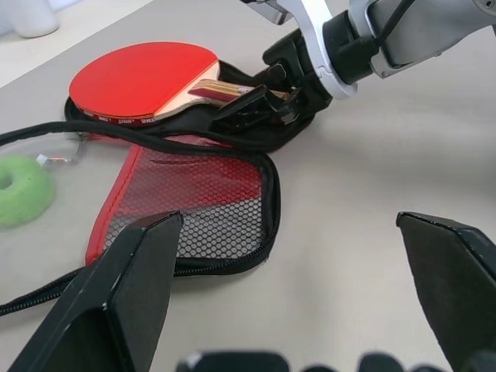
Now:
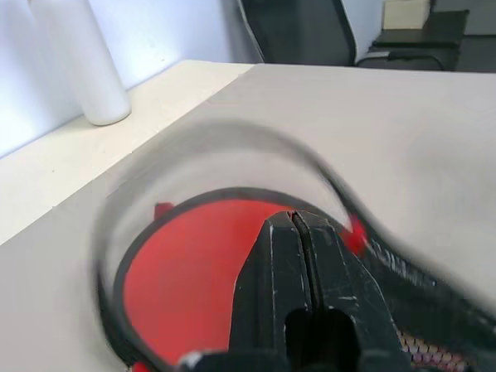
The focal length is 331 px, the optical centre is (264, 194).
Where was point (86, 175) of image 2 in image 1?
[25, 68]
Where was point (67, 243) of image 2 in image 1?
[20, 102]
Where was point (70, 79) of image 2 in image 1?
out of view
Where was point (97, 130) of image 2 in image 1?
[28, 41]
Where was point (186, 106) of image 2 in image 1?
[110, 20]
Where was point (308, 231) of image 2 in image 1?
on the gripper
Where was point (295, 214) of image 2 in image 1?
on the gripper
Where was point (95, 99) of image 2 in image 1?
[20, 10]
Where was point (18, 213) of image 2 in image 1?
out of view
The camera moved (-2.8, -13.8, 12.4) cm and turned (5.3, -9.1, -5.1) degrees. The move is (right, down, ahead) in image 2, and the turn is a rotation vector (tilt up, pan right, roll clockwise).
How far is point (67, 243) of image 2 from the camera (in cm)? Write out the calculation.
In image 1: (20, 102)
Lens distortion: small
Corrected for the turn = (20, 102) rotated by (-5.3, 9.1, 5.1) degrees = (104, 124)
Shift in y = 124 - 243 = -119 px
Pixels from centre = 124 - 194 = -70 px
Depth = (focal length · move down - pixels from centre · move ahead) / shift = (331 · (-13.8) - (-70) · 12.4) / (-119) = (-4567.8 - (-868)) / (-119) = -3699.8 / (-119) = 31.1 cm
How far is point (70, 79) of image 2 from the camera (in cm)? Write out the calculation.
In image 1: out of view, so can't triangulate
Depth ≈ 48.6 cm
